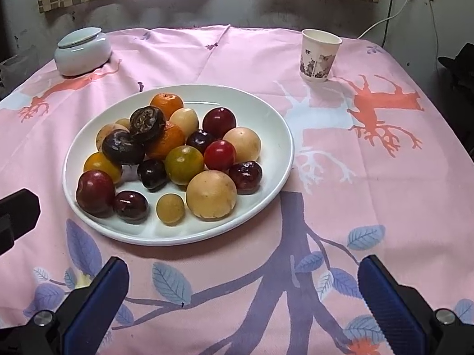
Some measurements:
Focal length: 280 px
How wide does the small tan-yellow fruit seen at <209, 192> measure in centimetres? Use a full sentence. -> The small tan-yellow fruit seen at <209, 192> is approximately 4.5 cm in width.
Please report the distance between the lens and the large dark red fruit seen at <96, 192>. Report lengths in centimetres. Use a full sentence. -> The range from the camera to the large dark red fruit seen at <96, 192> is 22.0 cm.
